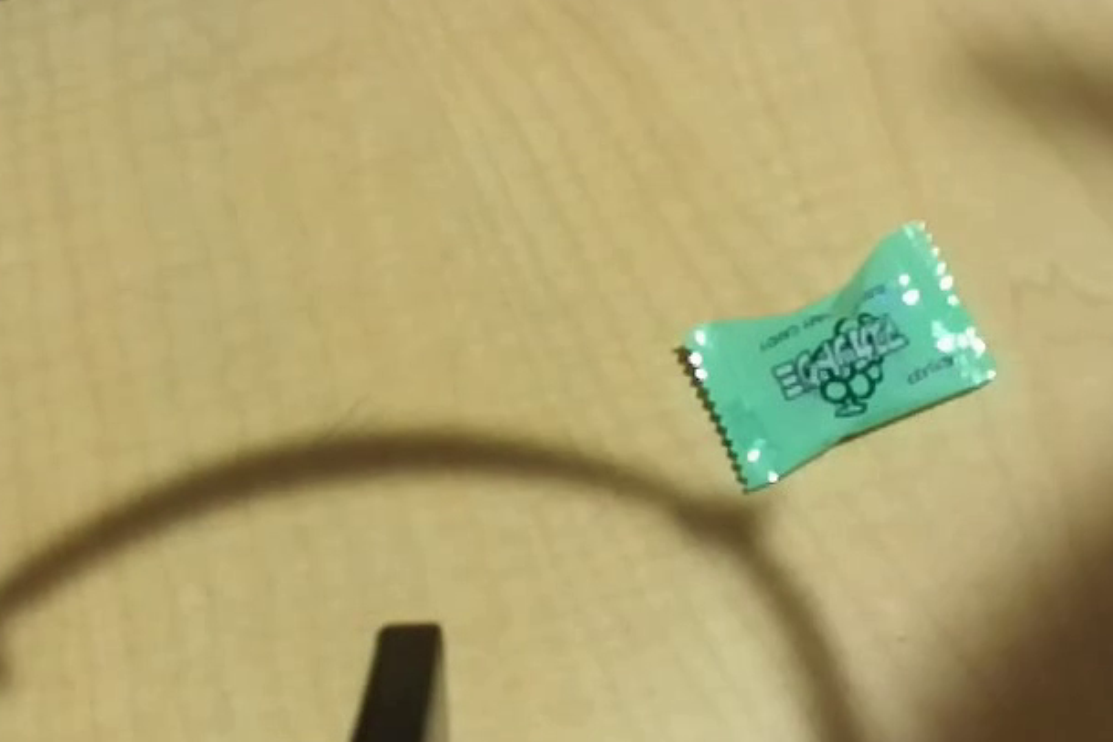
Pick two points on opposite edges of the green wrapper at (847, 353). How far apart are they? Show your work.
Real size ≈ 5.7 cm
Opposite edges: (712, 419), (960, 298)
Apparent size = √((960 − 712)² + (419 − 298)²) = 276 px
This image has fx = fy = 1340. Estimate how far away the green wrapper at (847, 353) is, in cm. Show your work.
Depth = focal length × real size ÷ apparent size = 1340 × 5.7 ÷ 276 = 27.7 cm
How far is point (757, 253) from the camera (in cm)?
29.6
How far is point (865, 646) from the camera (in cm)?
26.4
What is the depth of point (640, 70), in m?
0.315
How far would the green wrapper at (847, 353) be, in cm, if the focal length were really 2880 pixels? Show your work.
Depth = focal length × real size ÷ apparent size = 2880 × 5.7 ÷ 276 = 59.5 cm
